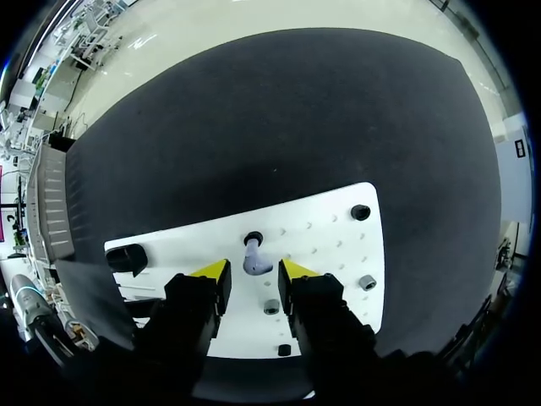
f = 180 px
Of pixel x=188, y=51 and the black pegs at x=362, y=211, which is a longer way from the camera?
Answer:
pixel x=188, y=51
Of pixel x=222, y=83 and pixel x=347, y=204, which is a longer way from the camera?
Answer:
pixel x=222, y=83
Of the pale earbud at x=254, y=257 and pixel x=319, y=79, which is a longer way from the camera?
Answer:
pixel x=319, y=79
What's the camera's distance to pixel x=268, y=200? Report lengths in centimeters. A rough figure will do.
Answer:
13
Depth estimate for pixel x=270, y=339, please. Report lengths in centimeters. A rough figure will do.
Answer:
13
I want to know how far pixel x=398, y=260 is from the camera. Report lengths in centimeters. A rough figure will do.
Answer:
12
